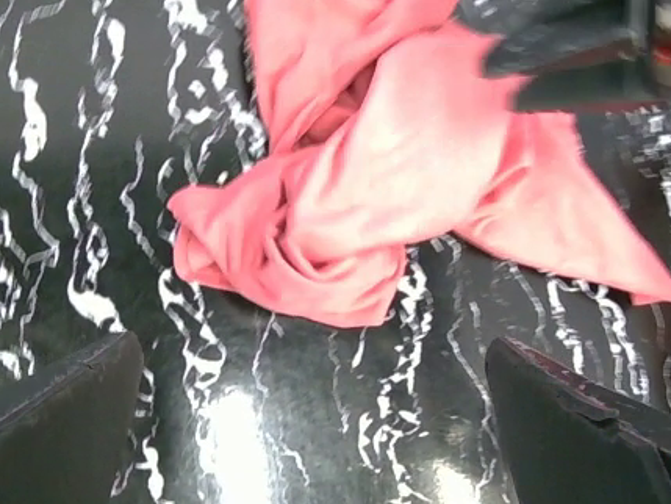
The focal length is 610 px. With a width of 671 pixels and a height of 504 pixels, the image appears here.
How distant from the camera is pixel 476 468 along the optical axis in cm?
42.9

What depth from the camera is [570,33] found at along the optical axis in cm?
30.7

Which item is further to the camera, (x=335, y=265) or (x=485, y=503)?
(x=485, y=503)

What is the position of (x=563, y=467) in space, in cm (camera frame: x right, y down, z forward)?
(4.1, 3.8, 10.7)

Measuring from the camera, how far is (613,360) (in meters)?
0.495

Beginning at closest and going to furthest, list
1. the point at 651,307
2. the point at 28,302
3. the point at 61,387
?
the point at 61,387
the point at 28,302
the point at 651,307

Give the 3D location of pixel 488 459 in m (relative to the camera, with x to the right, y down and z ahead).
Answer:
(0.110, 0.149, 0.434)

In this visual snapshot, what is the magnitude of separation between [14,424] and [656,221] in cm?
57.4

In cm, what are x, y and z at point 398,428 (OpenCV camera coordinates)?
(4.3, 12.2, 41.7)

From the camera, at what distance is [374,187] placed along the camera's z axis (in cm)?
38.2

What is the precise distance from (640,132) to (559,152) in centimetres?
13.2

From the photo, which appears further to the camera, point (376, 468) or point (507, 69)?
point (376, 468)

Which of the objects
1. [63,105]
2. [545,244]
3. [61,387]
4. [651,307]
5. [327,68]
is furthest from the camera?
[651,307]

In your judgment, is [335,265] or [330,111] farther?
[330,111]

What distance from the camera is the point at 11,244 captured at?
0.365 m

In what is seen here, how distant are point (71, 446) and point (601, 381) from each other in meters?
0.464

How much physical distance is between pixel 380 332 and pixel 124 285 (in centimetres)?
17.7

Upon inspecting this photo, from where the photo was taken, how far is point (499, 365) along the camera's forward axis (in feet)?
0.493

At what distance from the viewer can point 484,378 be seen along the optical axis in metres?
0.450

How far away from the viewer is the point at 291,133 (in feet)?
1.415

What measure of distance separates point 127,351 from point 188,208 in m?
0.260

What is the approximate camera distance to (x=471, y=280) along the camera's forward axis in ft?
1.537

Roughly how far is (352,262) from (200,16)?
220 mm
